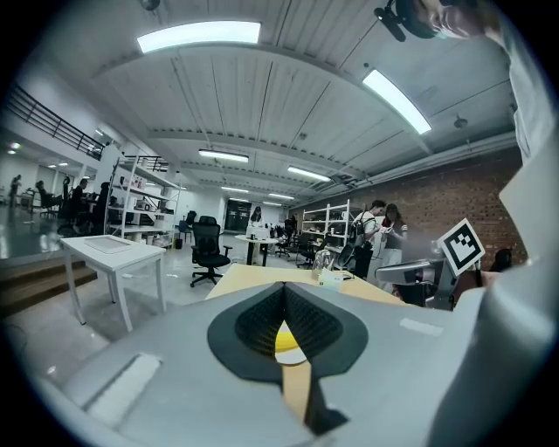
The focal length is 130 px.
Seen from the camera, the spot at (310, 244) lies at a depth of 373.3 cm.
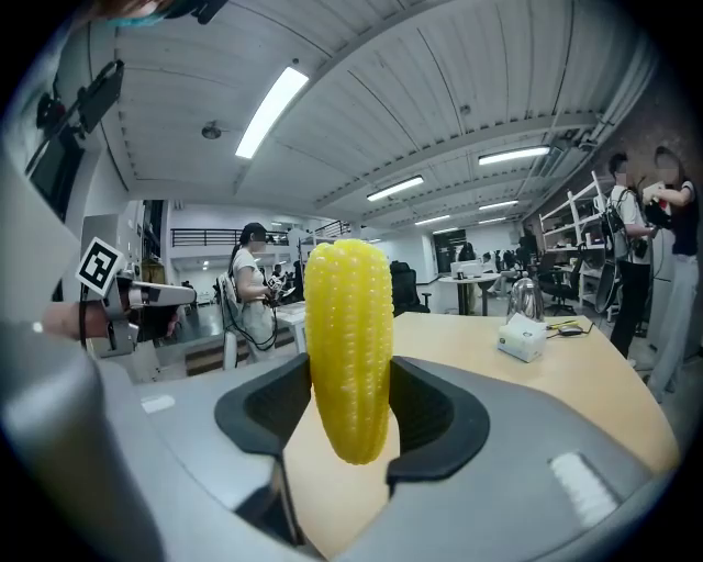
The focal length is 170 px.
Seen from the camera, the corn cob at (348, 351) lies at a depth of 7.7 cm.
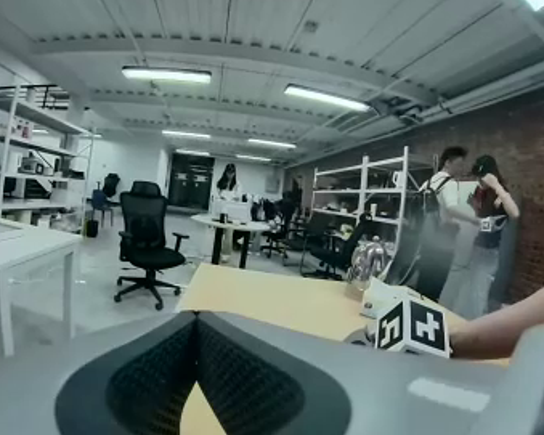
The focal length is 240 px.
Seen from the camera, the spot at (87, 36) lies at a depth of 188.6 cm.
